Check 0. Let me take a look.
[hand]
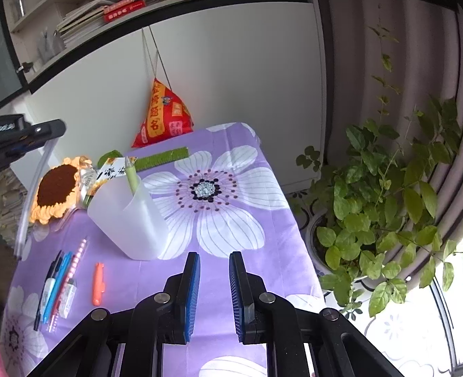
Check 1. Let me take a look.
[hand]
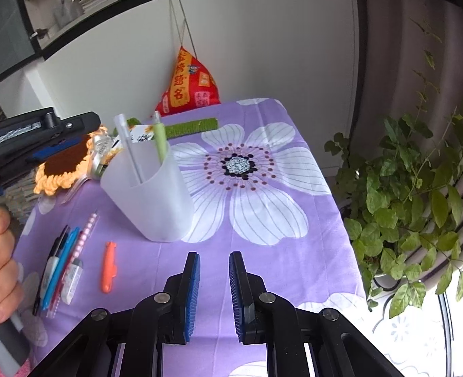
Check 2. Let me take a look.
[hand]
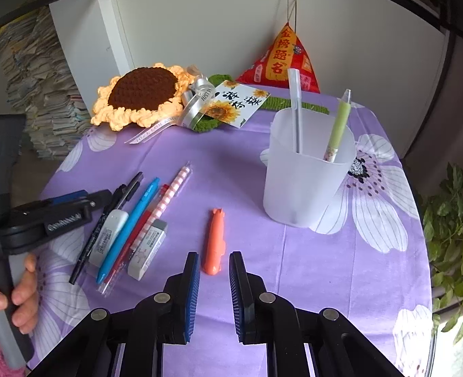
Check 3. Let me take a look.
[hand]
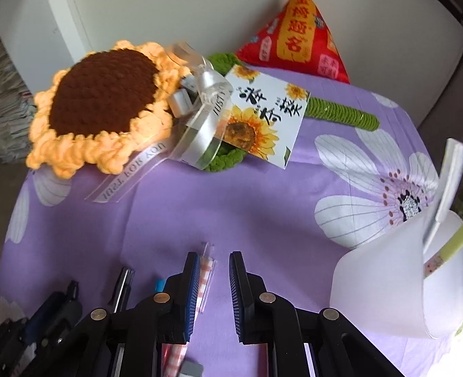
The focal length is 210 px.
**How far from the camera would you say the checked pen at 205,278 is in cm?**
around 13.6 cm

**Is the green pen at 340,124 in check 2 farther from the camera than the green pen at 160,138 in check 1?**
no

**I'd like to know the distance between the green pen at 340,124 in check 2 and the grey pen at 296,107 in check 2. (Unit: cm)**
around 4.1 cm

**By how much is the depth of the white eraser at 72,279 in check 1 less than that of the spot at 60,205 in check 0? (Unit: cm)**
13.8 cm

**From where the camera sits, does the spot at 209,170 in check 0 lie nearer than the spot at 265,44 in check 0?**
yes

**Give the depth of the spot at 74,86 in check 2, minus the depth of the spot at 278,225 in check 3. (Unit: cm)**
50.0 cm

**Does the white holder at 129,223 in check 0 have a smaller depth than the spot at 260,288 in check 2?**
no

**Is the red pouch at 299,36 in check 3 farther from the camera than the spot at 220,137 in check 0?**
no

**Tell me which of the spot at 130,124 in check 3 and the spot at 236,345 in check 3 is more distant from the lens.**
the spot at 130,124 in check 3

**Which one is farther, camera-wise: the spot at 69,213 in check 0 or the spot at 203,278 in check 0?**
the spot at 69,213 in check 0

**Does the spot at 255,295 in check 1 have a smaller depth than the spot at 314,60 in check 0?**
yes

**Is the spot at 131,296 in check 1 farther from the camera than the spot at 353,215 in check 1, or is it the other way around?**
the spot at 353,215 in check 1

